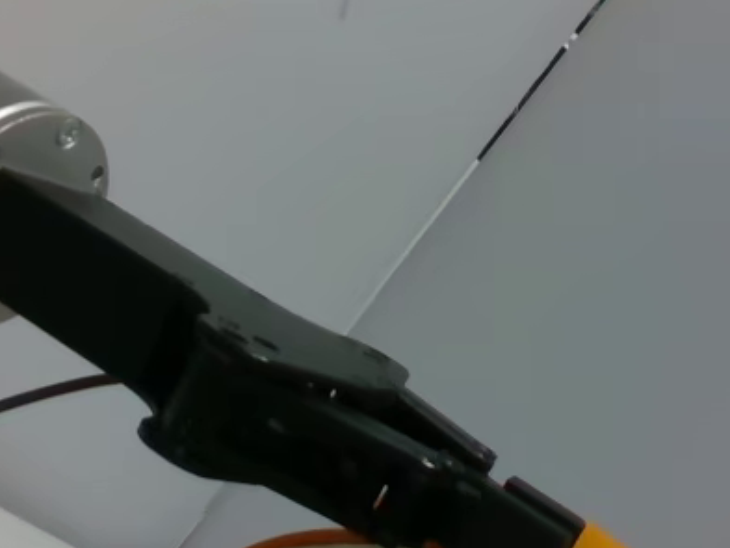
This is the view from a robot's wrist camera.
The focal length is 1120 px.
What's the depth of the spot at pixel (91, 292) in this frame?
About 24.9 centimetres

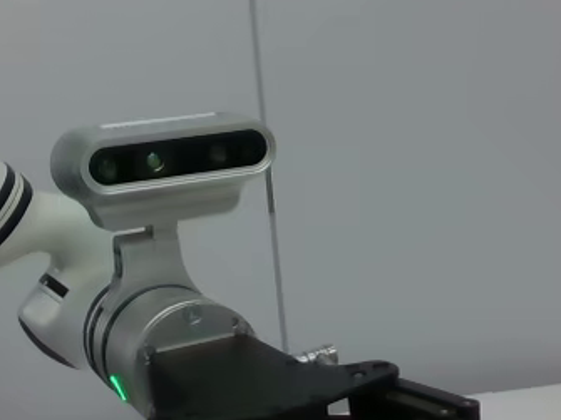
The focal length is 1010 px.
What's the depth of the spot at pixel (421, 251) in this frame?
About 89.3 centimetres

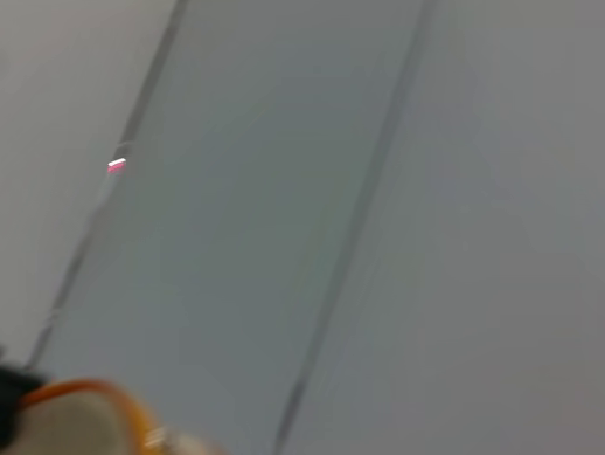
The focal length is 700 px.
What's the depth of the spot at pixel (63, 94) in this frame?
About 83.1 centimetres

